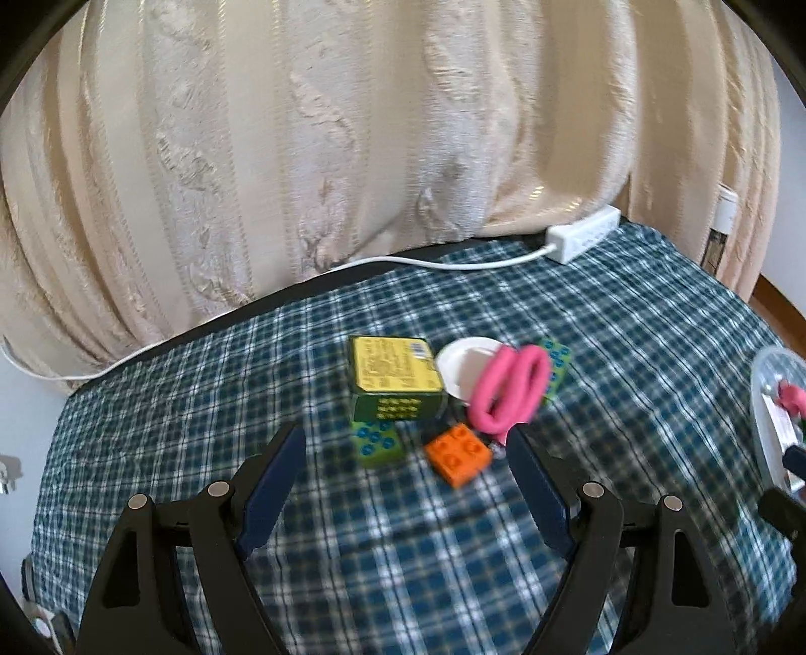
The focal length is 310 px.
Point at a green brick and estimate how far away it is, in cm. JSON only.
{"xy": [376, 442], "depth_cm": 21.2}
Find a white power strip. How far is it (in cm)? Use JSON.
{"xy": [572, 240], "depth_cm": 34.2}
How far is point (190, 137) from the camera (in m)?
0.225
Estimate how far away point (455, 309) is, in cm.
32.7
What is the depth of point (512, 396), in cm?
20.1
